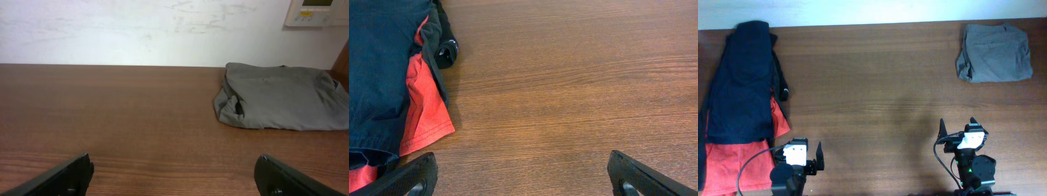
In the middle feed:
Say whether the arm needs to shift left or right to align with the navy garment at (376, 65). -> The side of the gripper that the navy garment at (376, 65) is on is the left.
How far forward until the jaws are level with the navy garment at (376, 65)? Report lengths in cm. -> The fingertips would come level with the navy garment at (376, 65) after a forward move of 16 centimetres.
